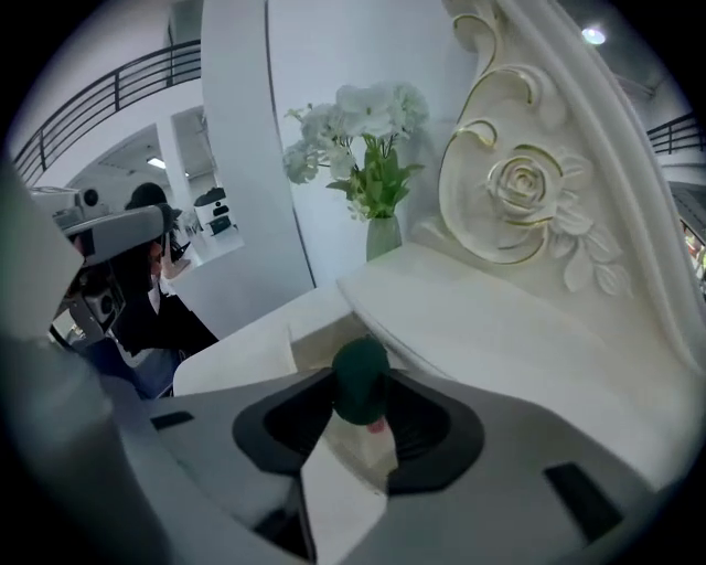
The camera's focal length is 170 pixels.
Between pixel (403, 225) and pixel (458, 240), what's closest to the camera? pixel (458, 240)
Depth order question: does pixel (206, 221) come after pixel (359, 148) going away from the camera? yes
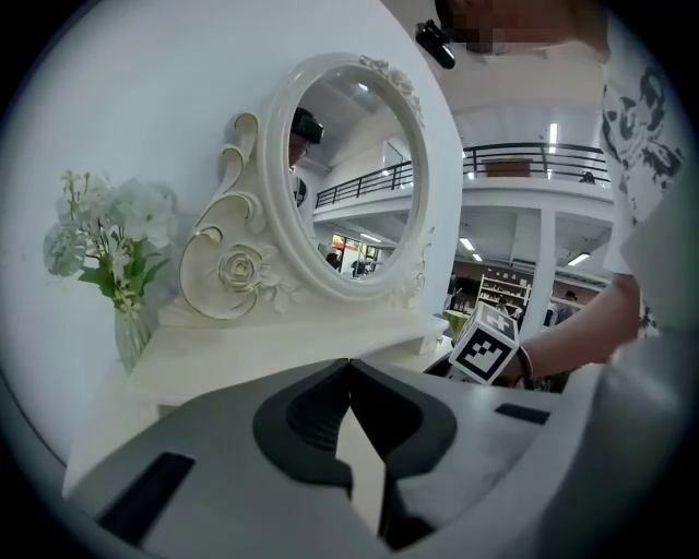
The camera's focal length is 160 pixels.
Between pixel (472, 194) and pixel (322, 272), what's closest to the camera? pixel (322, 272)
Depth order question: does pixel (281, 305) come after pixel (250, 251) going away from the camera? yes
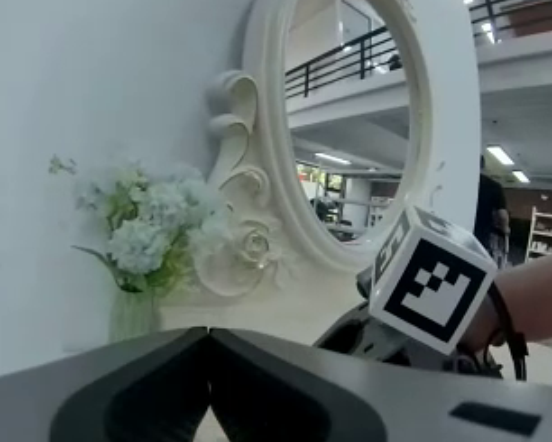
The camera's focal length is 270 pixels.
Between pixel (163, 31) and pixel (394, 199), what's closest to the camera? pixel (163, 31)
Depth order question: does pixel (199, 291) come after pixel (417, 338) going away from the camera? yes
